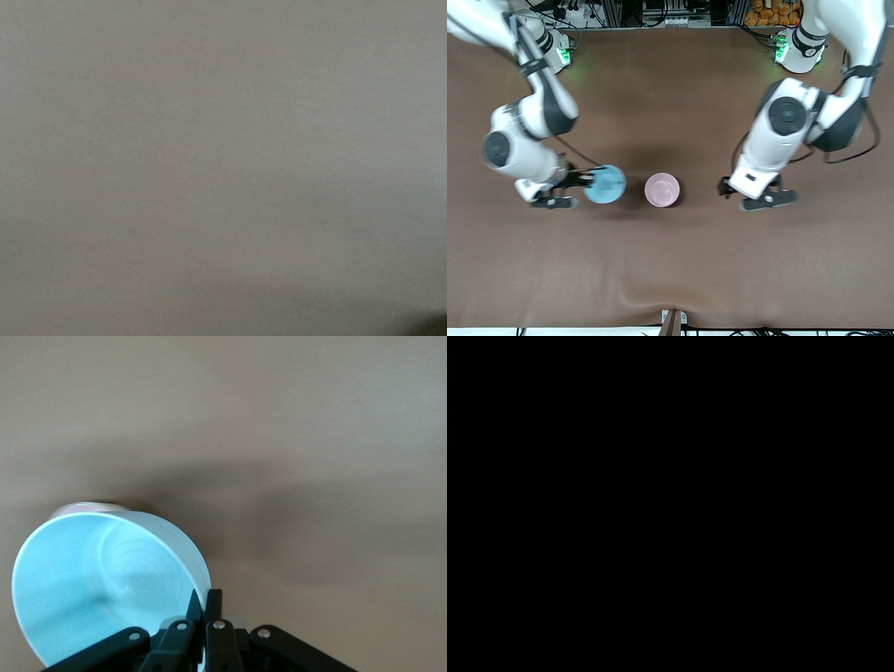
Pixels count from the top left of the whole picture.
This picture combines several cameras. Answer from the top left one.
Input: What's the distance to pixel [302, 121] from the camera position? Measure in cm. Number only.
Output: 40.9
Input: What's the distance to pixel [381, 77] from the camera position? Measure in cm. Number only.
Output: 41.3
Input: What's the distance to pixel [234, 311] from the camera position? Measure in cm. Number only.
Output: 41.0
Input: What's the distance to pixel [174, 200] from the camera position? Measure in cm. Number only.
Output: 40.3
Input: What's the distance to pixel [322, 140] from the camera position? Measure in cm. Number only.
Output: 41.1
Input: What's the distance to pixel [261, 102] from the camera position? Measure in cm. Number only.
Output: 40.6
